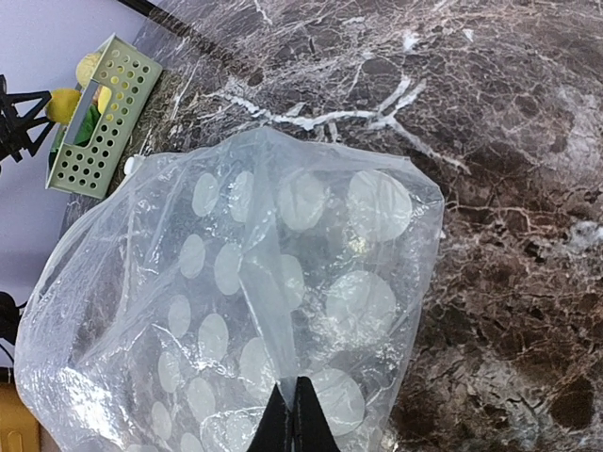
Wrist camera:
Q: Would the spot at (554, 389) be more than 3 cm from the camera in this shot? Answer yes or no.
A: Yes.
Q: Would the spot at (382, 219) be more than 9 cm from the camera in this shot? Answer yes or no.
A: Yes.
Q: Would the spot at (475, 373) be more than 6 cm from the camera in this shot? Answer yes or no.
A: Yes.
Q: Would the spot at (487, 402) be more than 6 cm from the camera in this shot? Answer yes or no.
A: Yes.
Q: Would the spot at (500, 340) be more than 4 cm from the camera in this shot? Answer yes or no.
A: Yes.
